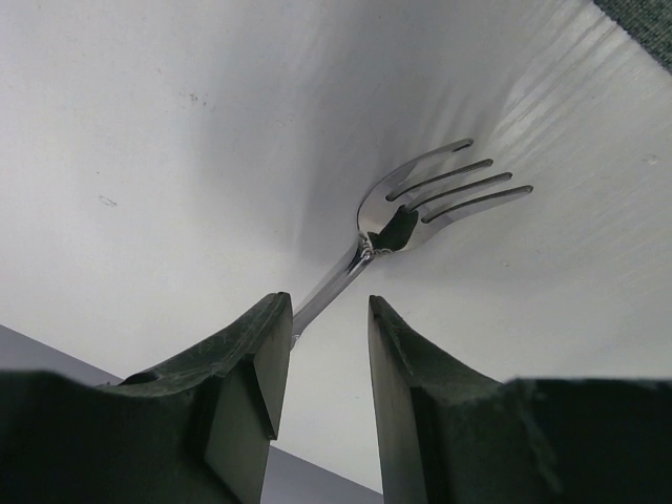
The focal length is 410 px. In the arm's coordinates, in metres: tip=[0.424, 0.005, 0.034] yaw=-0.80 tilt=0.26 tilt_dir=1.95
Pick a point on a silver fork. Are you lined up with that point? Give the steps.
Silver fork: at (395, 217)
Where the gripper would land: (341, 262)
Error right in the image ~ 0.019 m
Error up in the image ~ 0.027 m
Image right, in the arm's axes = (cos(yaw), sin(yaw)) = (cos(-0.80), sin(-0.80)) = (0.697, -0.717)
Image up, in the arm's axes = (-sin(yaw), cos(yaw)) = (0.717, 0.697)
Move = error right * image right + error up * image up = 0.019 * (0.697, -0.717) + 0.027 * (0.717, 0.697) = (0.033, 0.005) m
Goal = tip + move = (0.424, 0.005) + (0.033, 0.005) = (0.457, 0.010) m
Length of the move = sqrt(0.033**2 + 0.005**2) = 0.033 m
Lined up (within 0.02 m)? 0.033 >= 0.02, so no
